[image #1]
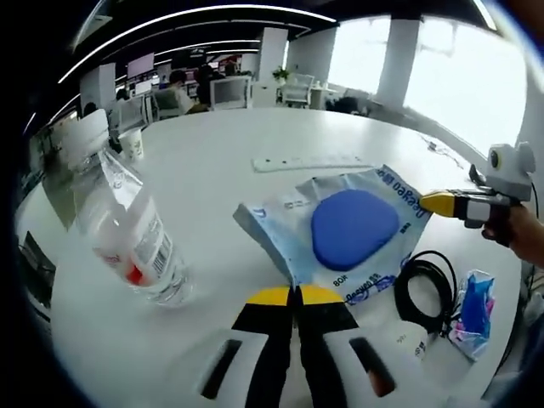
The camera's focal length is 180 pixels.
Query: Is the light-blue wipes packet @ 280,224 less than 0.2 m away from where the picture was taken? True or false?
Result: true
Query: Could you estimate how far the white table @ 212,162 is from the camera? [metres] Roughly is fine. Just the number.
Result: 0.34
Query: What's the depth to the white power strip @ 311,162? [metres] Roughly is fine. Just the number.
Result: 0.38
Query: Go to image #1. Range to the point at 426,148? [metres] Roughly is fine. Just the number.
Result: 0.73
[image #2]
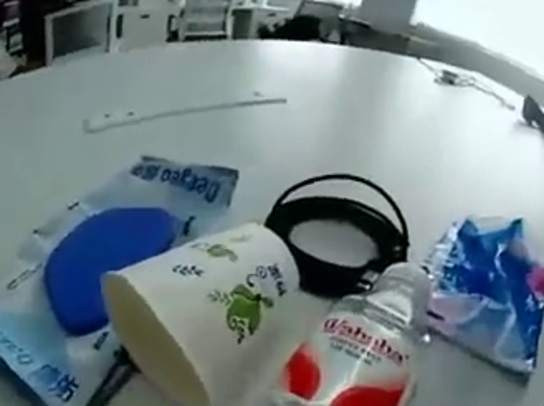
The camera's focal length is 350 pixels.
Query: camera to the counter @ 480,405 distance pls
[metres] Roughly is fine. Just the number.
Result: 0.15
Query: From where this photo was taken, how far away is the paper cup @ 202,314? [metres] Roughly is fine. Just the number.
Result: 0.13
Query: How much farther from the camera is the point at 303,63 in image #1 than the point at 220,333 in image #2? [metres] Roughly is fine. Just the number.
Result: 3.88
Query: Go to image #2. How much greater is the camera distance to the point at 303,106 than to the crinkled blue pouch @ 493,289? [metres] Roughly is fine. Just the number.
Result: 0.34
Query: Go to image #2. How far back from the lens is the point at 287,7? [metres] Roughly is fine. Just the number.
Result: 3.14
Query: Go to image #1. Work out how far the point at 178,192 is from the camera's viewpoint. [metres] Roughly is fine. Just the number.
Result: 0.27
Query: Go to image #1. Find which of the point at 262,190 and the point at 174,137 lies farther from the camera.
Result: point at 174,137
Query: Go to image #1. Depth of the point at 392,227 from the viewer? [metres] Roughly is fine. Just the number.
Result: 0.17
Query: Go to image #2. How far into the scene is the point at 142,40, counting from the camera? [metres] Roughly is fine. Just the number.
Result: 2.66
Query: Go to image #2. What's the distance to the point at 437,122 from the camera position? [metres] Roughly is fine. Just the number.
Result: 0.57
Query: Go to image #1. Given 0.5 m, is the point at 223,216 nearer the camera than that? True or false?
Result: true
